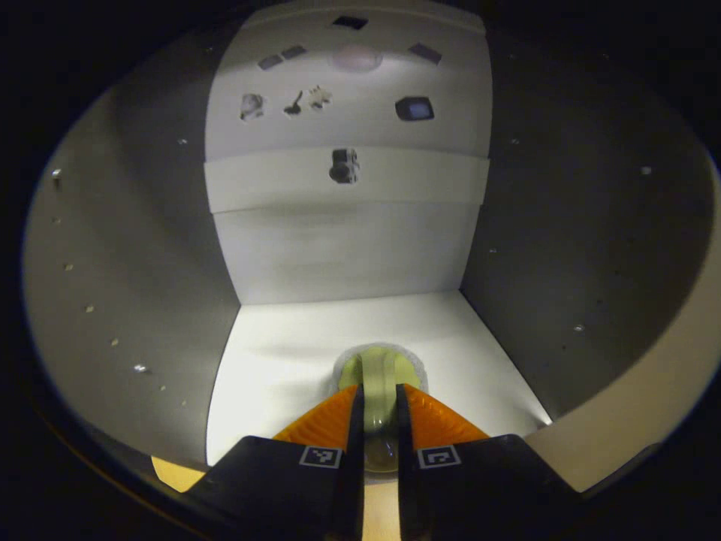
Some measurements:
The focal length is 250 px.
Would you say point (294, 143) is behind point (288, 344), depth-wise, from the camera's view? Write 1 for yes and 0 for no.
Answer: 0
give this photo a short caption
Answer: gripper inside a white and grey cabinet
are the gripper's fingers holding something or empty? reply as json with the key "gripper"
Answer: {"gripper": "holding something"}
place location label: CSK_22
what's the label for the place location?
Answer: CSK_22
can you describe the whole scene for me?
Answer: it's a fisheye view into a box-like cabinet with grey side walls dotted with small holes and shiny fittings, and a pale back wall with several dark cut-outs. at the bottom, a gripper with black and orange fingers is pinching a pale greenish object over the white floor.
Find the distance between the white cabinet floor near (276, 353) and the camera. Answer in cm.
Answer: 29.5 centimetres
